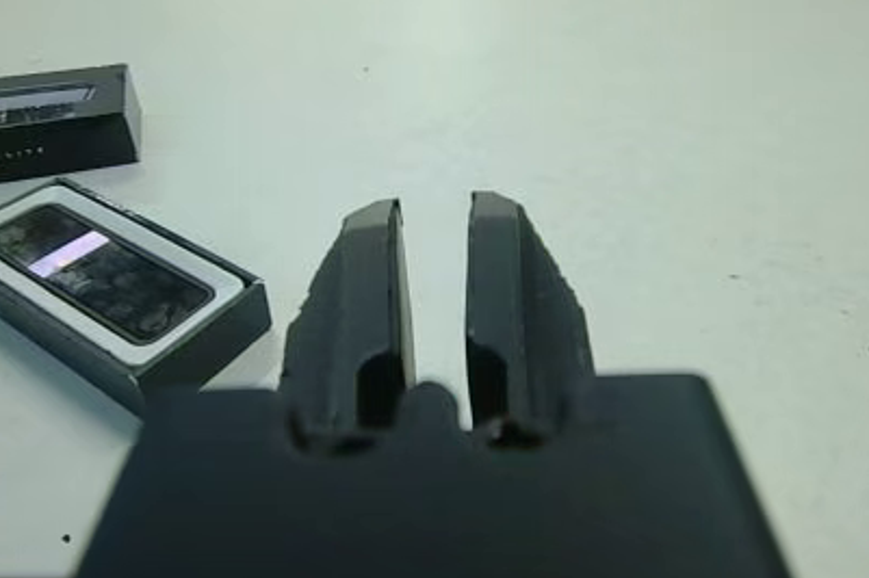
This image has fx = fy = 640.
1. Does the left side of the frame lie nearer to the box @ (x=198, y=349) than the right side does?
(a) yes
(b) no
(a)
2. If the box @ (x=198, y=349) must leave the photo by the nearest side, which way does it travel, right or left?
(a) right
(b) left
(b)
